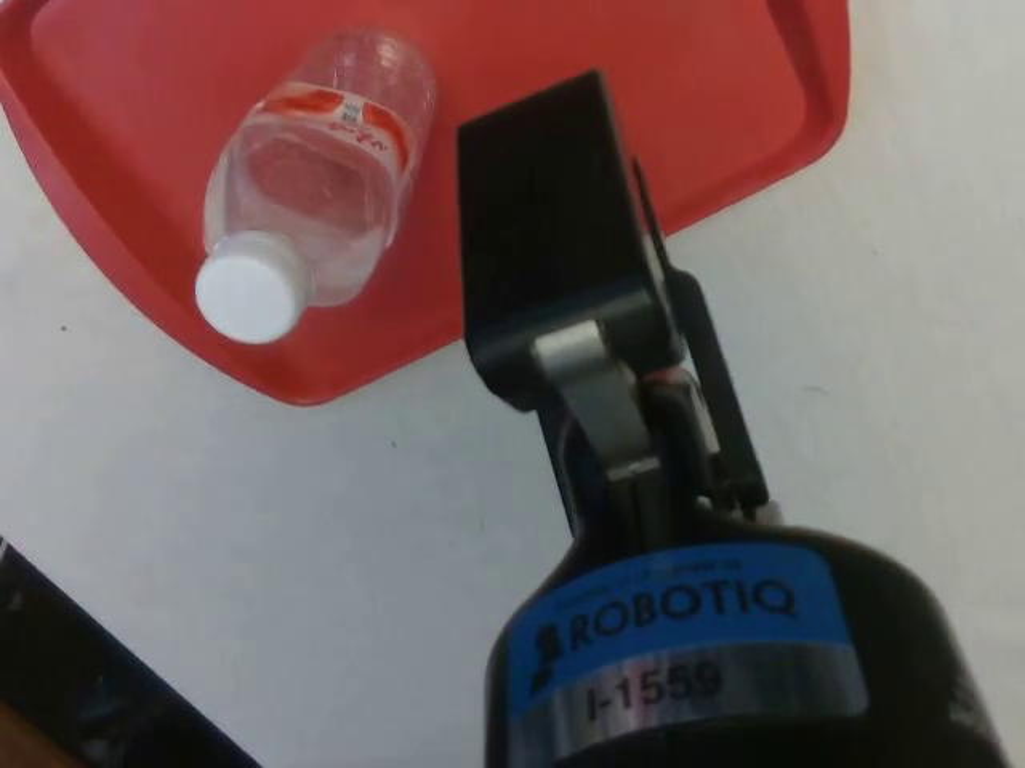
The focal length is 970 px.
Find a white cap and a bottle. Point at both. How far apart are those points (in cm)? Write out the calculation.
White cap: at (253, 284), depth: about 29.4 cm
Bottle: at (311, 183), depth: about 33.0 cm
Offset across the image: about 4.0 cm
Depth offset = 33.0 - 29.4 = 3.6 cm
Straight-line distance = sqrt(offset across the image^2 + depth offset^2) = sqrt(4.0^2 + 3.6^2) = 5.4 cm
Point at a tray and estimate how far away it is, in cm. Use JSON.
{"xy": [125, 95], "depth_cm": 49.3}
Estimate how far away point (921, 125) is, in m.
0.477
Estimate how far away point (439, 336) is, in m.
0.553
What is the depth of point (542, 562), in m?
0.661
